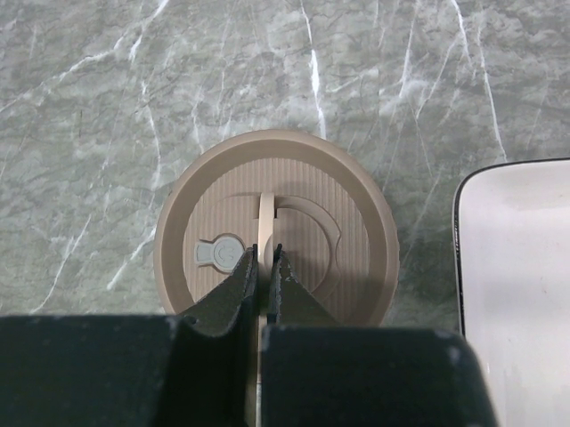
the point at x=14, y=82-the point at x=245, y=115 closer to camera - the point at x=245, y=115
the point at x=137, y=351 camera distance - 3.1 cm
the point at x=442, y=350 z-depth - 3.1 cm
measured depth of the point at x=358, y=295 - 15.6 cm
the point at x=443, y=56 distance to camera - 22.7 cm
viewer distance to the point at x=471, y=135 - 22.0 cm
